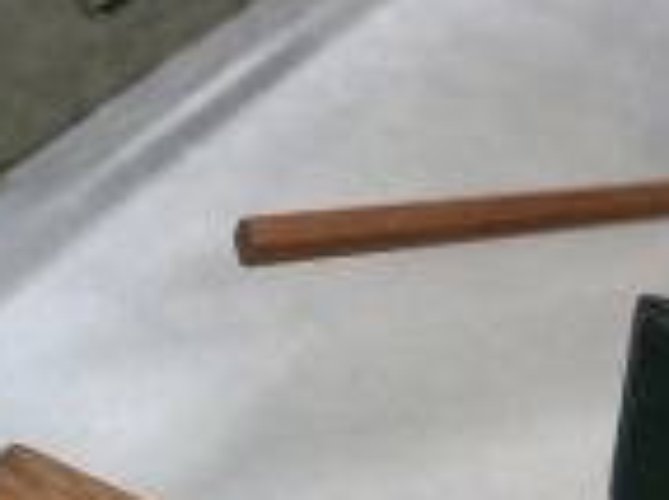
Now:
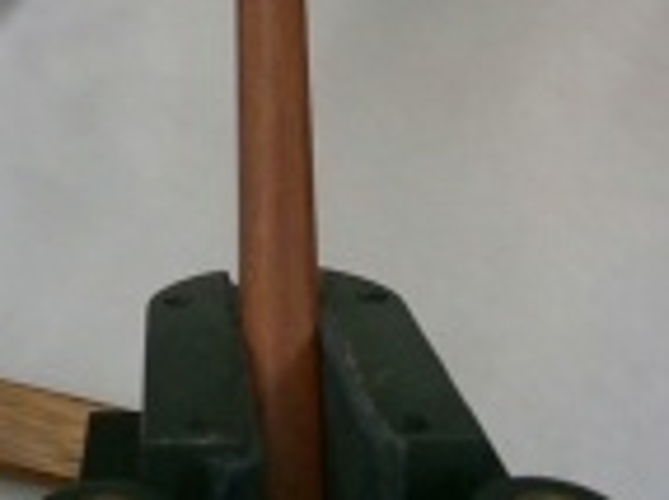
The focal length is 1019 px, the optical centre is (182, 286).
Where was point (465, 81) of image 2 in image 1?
[558, 326]
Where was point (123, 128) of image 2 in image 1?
[245, 295]
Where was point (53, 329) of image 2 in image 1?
[155, 456]
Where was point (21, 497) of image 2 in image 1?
out of view
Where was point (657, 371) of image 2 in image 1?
out of view
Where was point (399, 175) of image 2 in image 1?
[494, 392]
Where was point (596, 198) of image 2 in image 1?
out of view
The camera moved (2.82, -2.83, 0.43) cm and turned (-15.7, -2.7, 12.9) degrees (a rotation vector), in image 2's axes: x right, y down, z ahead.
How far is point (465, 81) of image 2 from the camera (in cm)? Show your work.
Match in image 1: (558, 326)
Lens distortion: small
Without the rotation = (558, 326) rotated by (15.7, 2.7, -12.9) degrees = (596, -55)
Disparity in y = -55 - 81 = -136 px
Pixels from centre = -55 - 286 = -341 px
Depth = (focal length × move down - pixels from centre × move ahead) / disparity = (1019 × (-2.83) - (-341) × 0.43) / (-136) = (-2883.77 - (-146.63)) / (-136) = -2737.14 / (-136) = 20.1 cm
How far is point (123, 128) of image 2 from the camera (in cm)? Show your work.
Match in image 1: (245, 295)
Lens distortion: small
Without the rotation = (245, 295) rotated by (15.7, 2.7, -12.9) degrees = (265, -10)
Disparity in x = 265 - 123 = 142 px
Pixels from centre = 265 - 182 = 83 px
Depth = (focal length × move right - pixels from centre × move ahead) / disparity = (1019 × 2.82 - 83 × 0.43) / 142 = (2873.58 - 35.69) / 142 = 2837.89 / 142 = 20.0 cm
